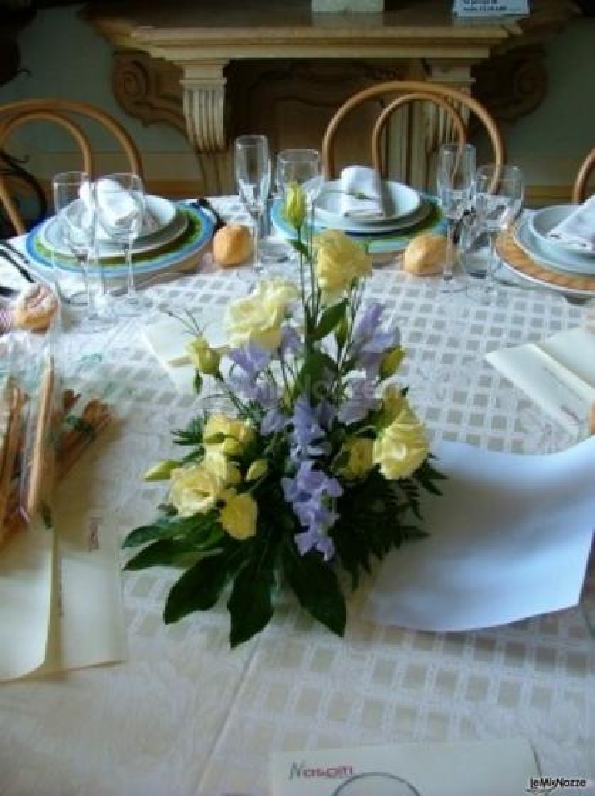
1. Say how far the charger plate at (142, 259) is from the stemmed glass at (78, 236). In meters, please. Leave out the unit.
0.16
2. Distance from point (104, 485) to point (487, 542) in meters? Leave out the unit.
0.44
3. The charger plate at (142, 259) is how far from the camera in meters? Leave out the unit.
1.89
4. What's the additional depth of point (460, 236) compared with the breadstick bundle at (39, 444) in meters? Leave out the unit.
0.43
